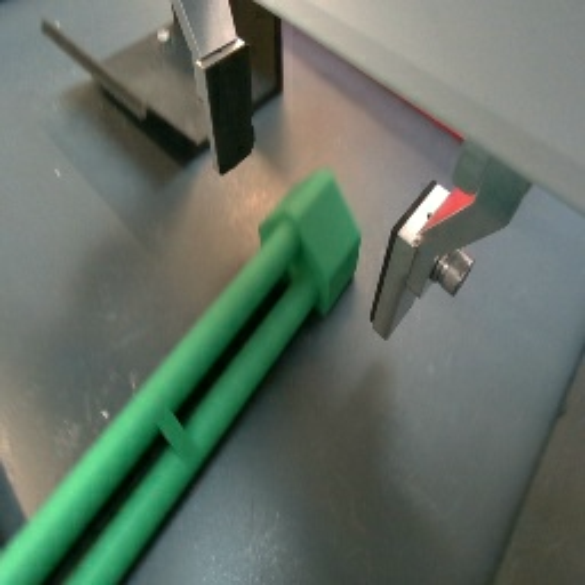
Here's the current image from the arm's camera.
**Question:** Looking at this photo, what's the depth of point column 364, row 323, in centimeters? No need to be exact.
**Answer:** That's 16 cm.

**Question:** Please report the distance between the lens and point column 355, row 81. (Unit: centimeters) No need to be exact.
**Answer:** That's 26 cm.

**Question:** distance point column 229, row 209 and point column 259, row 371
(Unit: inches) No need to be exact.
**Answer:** 3 in or so.

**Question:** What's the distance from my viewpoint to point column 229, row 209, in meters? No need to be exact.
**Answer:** Somewhere near 0.20 m.

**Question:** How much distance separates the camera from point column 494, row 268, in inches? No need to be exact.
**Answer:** Its depth is about 7 in.

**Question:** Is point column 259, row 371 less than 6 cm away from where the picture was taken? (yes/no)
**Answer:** No.

